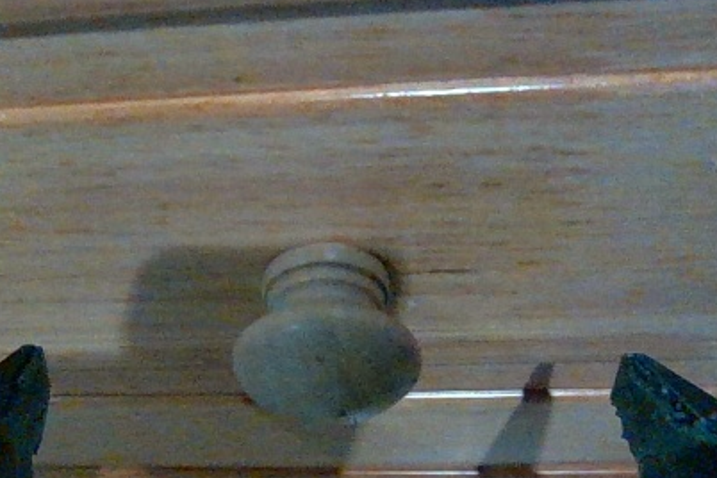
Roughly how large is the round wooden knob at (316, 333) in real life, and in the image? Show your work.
Real span ≈ 2.3 cm
Edge pixels: (283, 253), (352, 420)
Apparent span = √((352 - 283)² + (420 - 253)²) = 181 px
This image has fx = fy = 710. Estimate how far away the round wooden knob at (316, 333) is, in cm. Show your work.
Distance from the camera = focal length · real span / apparent span = 710 · 2.3 / 181 = 9.0 cm
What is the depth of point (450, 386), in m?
0.12
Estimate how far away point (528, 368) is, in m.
0.12
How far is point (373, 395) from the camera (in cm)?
8.9
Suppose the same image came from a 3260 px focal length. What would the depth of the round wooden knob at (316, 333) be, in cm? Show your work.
Distance from the camera = focal length · real span / apparent span = 3260 · 2.3 / 181 = 41.4 cm
